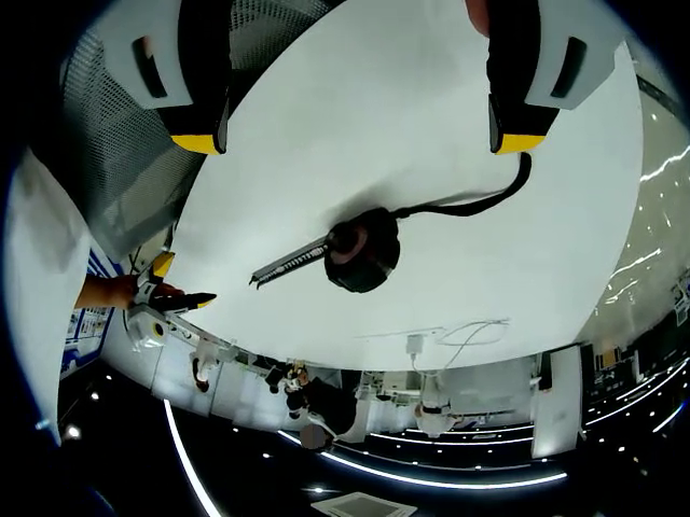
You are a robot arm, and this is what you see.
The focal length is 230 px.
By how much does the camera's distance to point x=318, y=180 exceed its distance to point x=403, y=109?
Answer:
It's 77 mm deeper.
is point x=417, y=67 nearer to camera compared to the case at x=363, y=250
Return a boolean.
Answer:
True
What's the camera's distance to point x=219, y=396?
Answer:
It's roughly 4018 mm from the lens.
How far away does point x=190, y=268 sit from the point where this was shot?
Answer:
Roughly 510 mm from the viewpoint.
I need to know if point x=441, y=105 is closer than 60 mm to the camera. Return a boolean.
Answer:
False
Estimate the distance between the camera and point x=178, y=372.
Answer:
Depth: 3479 mm.
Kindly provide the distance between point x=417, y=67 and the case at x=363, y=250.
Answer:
Around 171 mm.
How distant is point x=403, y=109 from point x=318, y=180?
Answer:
~117 mm
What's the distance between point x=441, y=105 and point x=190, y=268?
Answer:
About 649 mm apart.
